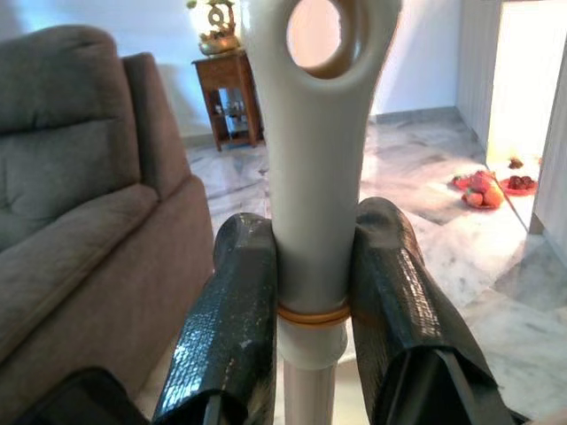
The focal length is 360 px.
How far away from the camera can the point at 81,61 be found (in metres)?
0.81

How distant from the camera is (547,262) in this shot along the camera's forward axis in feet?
3.77

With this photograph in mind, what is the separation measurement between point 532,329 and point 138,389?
3.353 ft

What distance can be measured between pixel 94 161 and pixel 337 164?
35.68 inches

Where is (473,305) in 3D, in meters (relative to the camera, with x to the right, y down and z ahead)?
(0.548, 0.278, 1.049)

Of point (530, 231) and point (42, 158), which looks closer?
point (42, 158)

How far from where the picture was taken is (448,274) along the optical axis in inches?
46.55

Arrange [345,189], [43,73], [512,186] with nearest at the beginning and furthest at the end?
[345,189], [43,73], [512,186]

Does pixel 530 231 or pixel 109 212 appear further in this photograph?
pixel 530 231

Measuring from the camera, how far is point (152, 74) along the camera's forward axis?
966mm

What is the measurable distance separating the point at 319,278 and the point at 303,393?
2.16 inches

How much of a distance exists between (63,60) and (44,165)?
0.799 ft

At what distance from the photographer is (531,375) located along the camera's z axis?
843mm

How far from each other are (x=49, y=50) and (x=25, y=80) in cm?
8.7

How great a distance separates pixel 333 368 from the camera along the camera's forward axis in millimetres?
117

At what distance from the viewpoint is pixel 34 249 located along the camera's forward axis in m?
0.77

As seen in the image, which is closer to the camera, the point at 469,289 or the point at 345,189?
the point at 345,189

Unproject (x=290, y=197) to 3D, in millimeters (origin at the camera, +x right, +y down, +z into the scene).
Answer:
(1, -3, 78)

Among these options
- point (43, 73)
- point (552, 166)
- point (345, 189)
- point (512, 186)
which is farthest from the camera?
point (512, 186)

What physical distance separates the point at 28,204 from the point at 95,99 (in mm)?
313

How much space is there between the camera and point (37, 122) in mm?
846

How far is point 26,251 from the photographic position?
0.77m

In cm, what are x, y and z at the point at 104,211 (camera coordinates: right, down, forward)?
(-40.9, 0.3, 82.0)
